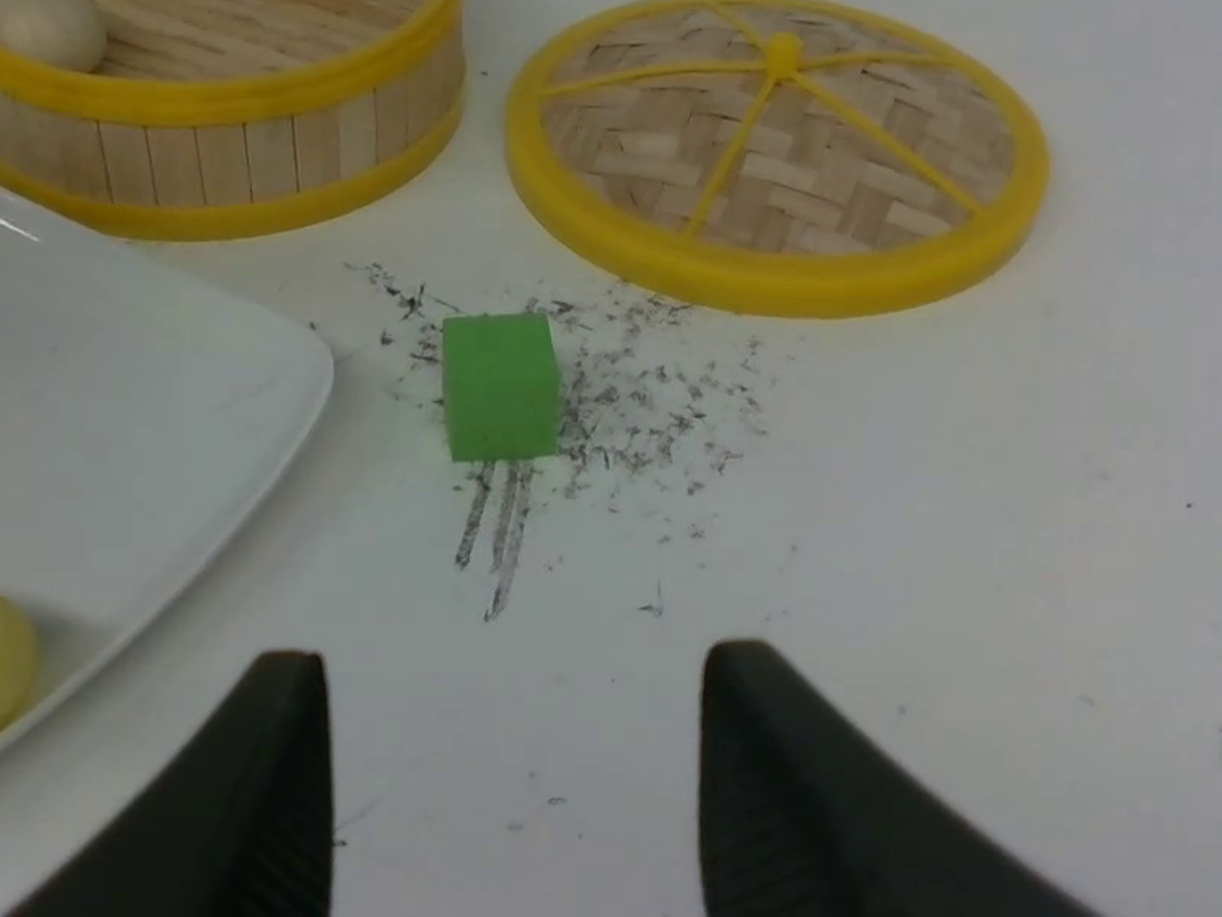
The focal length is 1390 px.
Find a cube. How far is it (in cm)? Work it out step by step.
Location: (498, 354)
Endpoints: (499, 316), (505, 460)
Size in pixels = sqrt((505 - 499)^2 + (460 - 316)^2) = 144 px
Physical size ≈ 4.7 cm
Depth = focal length * physical size / size in pixels = 1390 * 4.7 / 144 = 45.4 cm
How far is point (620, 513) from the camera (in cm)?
44.1
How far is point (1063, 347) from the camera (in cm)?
50.5
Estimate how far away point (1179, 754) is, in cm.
37.9
